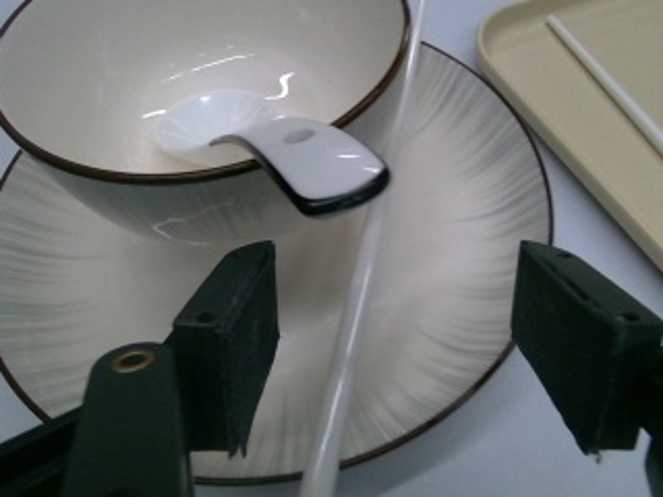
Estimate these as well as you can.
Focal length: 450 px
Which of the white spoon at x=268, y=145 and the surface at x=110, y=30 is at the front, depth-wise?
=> The white spoon at x=268, y=145
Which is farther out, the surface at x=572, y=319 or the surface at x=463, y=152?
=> The surface at x=463, y=152
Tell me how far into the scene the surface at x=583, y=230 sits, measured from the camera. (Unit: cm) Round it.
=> 17 cm
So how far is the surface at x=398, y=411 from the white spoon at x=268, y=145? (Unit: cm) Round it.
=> 8 cm
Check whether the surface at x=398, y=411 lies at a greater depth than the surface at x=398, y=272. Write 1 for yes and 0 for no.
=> 0
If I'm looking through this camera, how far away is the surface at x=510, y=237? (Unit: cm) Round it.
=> 15 cm
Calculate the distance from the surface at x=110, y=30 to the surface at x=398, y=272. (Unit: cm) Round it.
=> 12 cm
